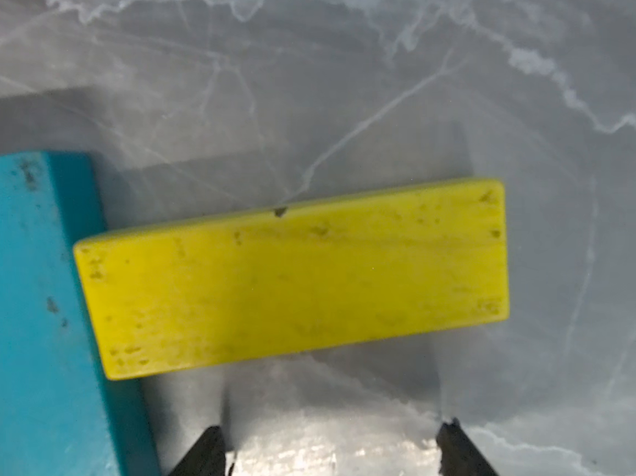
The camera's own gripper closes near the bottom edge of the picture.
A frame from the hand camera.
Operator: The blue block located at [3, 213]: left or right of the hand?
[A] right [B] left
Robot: [B] left
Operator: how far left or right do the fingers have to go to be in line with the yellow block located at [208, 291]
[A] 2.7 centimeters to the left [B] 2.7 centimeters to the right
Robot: [A] 2.7 centimeters to the left
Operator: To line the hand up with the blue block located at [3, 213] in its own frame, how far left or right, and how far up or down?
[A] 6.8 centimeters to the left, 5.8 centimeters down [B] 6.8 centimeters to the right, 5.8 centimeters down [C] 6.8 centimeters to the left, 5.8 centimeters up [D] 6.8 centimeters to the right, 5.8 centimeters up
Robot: [C] 6.8 centimeters to the left, 5.8 centimeters up
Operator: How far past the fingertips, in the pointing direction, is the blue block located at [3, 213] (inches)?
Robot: 0.2 inches.
